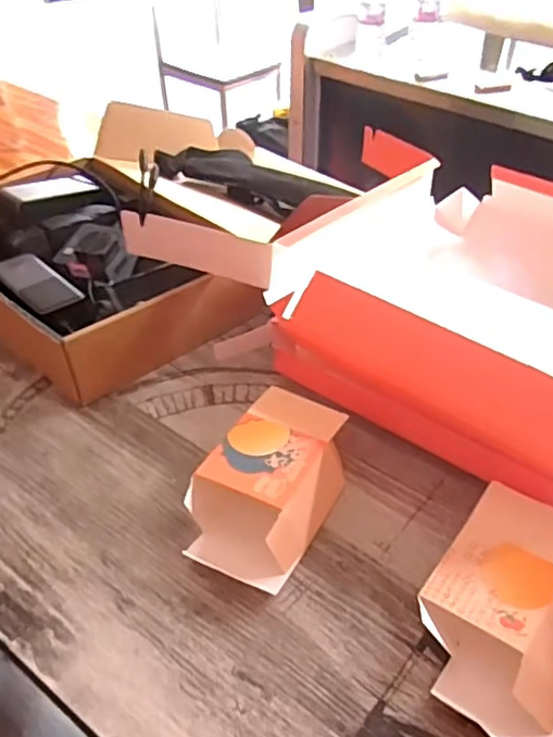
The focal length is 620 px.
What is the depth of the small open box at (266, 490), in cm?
55.3
